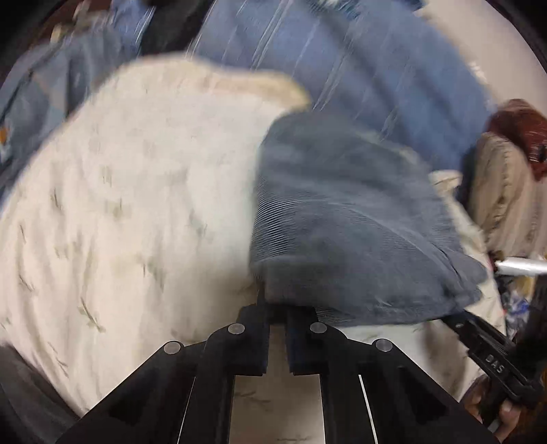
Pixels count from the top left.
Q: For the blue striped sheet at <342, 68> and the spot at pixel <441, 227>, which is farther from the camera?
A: Looks like the blue striped sheet at <342, 68>.
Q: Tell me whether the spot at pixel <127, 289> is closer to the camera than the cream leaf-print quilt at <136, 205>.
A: Yes.
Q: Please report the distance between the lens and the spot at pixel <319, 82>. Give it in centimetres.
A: Its depth is about 33.8 cm.
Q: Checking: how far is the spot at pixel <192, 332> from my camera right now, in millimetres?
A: Maybe 110 mm.
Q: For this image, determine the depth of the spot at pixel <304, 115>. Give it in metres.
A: The depth is 0.177 m.
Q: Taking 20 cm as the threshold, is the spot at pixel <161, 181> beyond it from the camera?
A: No.
